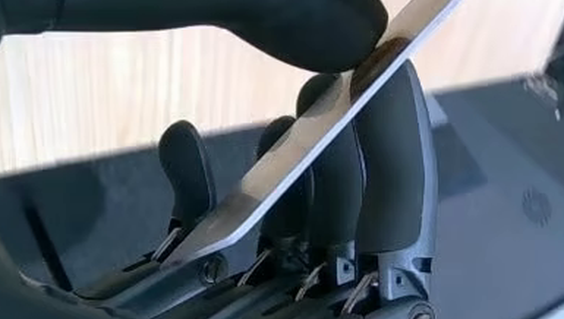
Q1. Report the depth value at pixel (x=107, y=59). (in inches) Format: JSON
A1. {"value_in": 15.5}

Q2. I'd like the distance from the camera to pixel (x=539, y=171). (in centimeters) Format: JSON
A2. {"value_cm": 137.4}

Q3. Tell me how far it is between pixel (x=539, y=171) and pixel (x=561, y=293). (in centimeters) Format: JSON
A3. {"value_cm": 234.2}

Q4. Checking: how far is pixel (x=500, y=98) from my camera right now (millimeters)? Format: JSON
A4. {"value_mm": 1564}

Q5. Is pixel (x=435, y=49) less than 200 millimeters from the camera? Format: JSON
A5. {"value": false}

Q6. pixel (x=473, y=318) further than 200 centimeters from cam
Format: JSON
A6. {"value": true}

